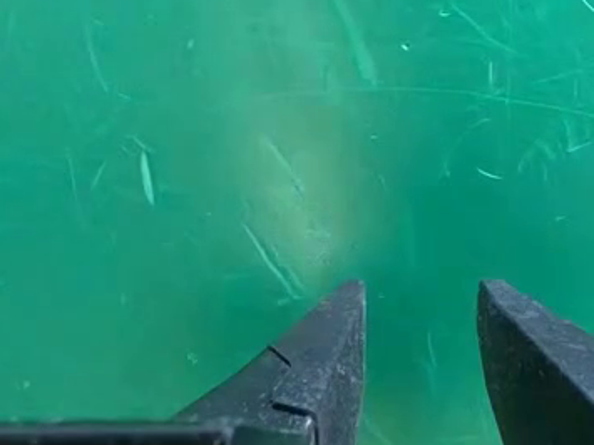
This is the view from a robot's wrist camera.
Pixel <117, 365> — depth? (Unit: millimeters) No need to be exact. Reply in plain English.
Answer: I'd estimate 135 mm.
Roughly how far is pixel <117, 365> from pixel <365, 17> in the actual scene? (Unit: millimeters) No need to be exact. Reply in plain English.
Answer: 99 mm or so.
distance camera pixel <131, 144>
(Unit: millimeters) No need to be exact. Reply in plain English.
Answer: It's 134 mm away.
